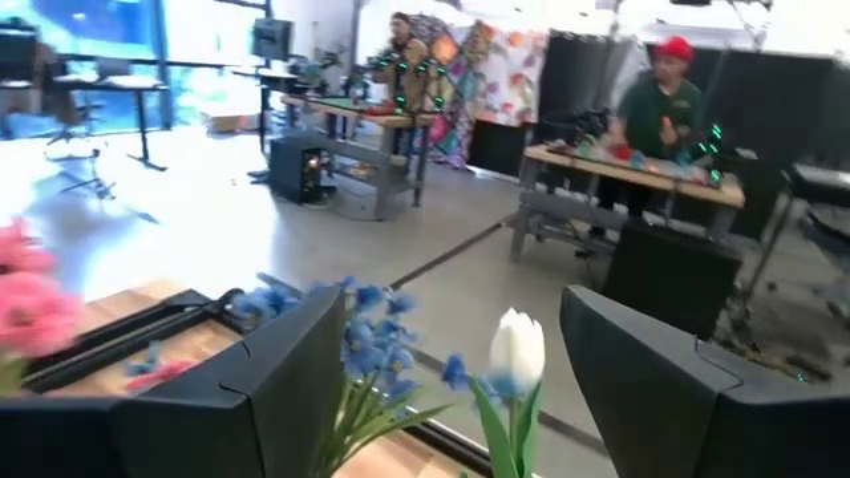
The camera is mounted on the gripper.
Measured at the fingertips, my distance to the white bud at [515, 352] is 6.7 in.
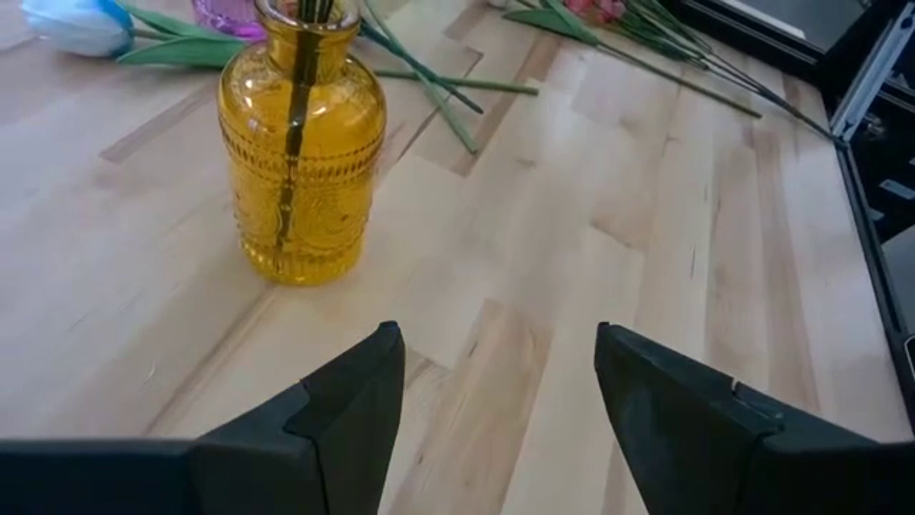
Measured at the fingertips, my distance to the yellow vase is 4.4 in.
